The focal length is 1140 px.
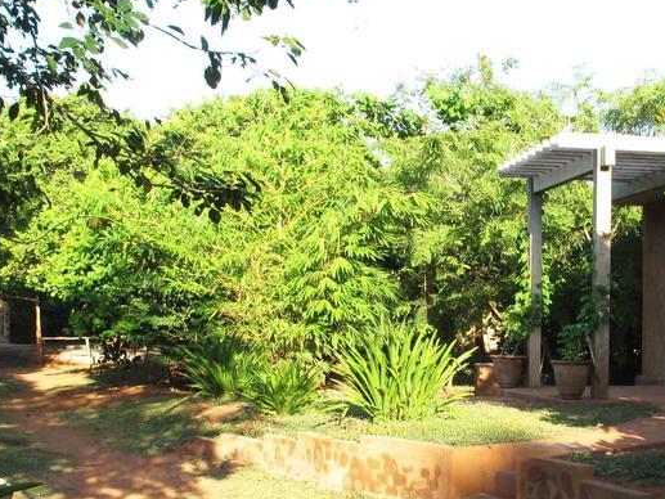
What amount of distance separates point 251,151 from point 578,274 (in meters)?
5.71

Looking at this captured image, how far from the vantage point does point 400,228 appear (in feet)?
56.7

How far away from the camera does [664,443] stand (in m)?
9.60

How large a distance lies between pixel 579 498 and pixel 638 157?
6.68 meters

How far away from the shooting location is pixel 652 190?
48.5 feet

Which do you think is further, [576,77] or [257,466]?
[576,77]

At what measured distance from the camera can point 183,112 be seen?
2749 centimetres

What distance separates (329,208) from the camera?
1437 centimetres

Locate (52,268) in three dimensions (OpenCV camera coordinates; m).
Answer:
(-4.72, 0.36, 20.24)

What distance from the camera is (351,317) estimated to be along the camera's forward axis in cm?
1451

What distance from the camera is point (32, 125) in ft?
21.9

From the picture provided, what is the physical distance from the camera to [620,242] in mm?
17524

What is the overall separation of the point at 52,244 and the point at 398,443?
40.2 ft

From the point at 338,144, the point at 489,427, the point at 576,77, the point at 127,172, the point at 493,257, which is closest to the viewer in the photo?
the point at 127,172

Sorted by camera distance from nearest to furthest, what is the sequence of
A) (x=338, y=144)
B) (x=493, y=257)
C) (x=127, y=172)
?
1. (x=127, y=172)
2. (x=338, y=144)
3. (x=493, y=257)

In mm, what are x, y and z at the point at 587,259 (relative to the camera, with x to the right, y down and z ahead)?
(4007, 132, 17700)

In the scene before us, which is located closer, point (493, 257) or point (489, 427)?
point (489, 427)

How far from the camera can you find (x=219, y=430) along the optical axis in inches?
534

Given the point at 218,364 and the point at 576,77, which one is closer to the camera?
the point at 218,364

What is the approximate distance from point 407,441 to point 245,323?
15.7 feet

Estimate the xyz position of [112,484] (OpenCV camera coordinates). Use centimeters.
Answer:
(-215, 231, 1135)

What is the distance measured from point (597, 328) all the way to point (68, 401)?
9077 millimetres

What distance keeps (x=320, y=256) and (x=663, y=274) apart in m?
4.90
